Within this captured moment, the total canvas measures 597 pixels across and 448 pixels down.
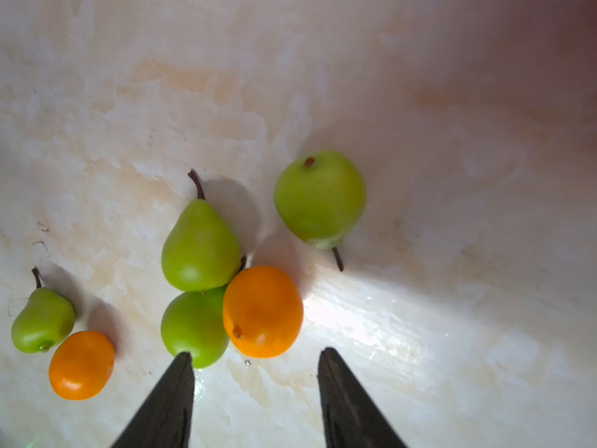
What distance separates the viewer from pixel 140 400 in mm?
176

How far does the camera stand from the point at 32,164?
0.476 ft

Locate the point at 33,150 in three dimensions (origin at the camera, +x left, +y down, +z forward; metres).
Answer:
(0.151, -0.039, 0.142)

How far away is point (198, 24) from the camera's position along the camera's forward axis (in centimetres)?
10.9

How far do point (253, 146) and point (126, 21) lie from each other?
79 millimetres

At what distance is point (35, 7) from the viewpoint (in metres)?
0.119

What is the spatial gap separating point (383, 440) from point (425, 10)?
0.114 m

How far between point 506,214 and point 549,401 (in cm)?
6.9

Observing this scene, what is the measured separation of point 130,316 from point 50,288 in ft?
0.207

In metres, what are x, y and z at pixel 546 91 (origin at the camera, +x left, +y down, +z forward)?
(-0.075, -0.039, 0.099)

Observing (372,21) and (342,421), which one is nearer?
(342,421)

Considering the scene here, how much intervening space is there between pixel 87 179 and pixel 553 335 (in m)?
0.211

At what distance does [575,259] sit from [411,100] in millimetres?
72

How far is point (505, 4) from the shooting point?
0.307ft

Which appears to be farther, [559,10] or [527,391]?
[527,391]

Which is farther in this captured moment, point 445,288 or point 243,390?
point 243,390

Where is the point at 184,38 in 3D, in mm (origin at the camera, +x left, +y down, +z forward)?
(49, -74, 112)

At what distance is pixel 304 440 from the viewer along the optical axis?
15.6 cm

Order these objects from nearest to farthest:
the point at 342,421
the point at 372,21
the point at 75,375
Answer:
the point at 342,421 → the point at 372,21 → the point at 75,375

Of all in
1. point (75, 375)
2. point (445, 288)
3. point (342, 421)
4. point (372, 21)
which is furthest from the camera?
point (75, 375)

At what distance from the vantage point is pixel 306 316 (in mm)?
137

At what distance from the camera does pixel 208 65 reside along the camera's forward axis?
0.113 m

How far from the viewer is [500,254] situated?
11.4 centimetres
